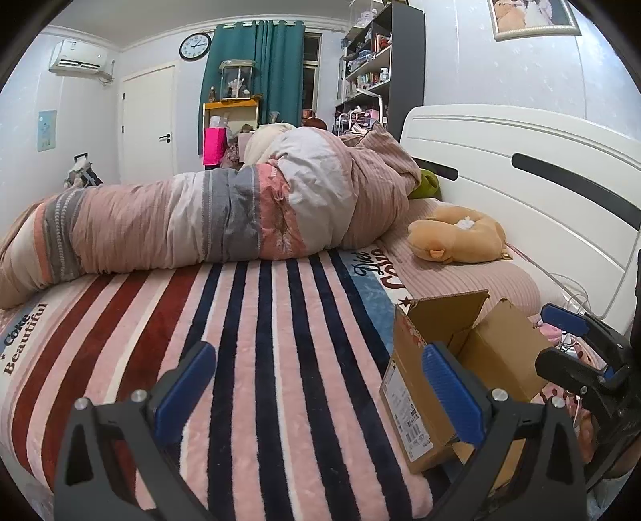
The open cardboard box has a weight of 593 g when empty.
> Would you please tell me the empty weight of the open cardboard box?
593 g
> Can you tell how far the white headboard at 521,192 is from the camera, in cm? Digits only.
57.9
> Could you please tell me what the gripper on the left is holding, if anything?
The gripper on the left is not holding anything.
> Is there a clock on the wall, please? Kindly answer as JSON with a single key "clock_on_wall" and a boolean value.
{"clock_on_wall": true}
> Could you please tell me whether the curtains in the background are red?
No, the curtains are teal.
> From the camera, how far is the tan plush toy at 461,237, in cm? Digits only.
53.1
